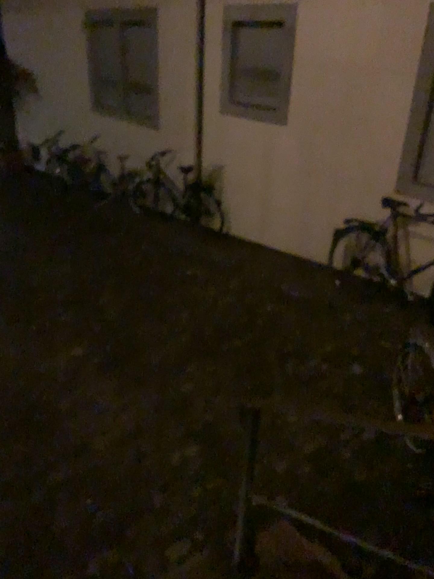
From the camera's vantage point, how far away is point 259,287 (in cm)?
495

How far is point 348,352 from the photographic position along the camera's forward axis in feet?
12.6

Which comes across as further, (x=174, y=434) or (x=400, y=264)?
(x=400, y=264)

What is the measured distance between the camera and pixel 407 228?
452 centimetres

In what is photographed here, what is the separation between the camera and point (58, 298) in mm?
4707

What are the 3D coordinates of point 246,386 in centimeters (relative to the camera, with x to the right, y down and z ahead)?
(21, 73, 345)

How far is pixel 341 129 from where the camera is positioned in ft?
15.5

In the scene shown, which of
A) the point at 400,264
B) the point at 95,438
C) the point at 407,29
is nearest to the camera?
the point at 95,438

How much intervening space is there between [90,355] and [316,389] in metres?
1.75

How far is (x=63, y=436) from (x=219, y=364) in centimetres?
126

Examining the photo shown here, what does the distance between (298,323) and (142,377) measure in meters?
1.50

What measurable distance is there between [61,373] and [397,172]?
11.0 feet

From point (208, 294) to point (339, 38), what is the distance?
105 inches

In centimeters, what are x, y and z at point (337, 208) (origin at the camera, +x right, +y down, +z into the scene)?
(123, -76, 499)

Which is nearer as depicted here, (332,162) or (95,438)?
(95,438)

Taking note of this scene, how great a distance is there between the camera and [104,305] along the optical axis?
459 centimetres

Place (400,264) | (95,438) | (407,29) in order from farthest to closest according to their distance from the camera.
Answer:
(400,264) → (407,29) → (95,438)

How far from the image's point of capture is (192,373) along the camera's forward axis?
142 inches

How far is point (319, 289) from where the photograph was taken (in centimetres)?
485

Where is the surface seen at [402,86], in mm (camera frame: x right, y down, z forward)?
(1589, -1681, 4176)

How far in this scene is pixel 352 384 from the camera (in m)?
3.41

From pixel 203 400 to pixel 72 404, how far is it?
2.87ft
